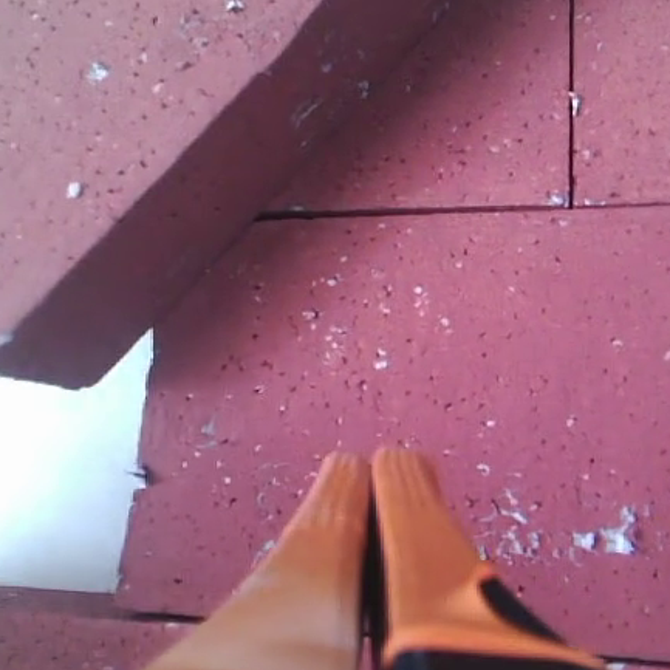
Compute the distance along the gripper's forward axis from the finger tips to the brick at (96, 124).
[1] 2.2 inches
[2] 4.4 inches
[2] 4.4 inches
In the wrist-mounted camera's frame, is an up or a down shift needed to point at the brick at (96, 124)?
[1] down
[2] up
[2] up
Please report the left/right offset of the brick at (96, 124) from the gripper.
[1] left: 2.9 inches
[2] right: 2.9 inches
[1] left: 2.9 inches
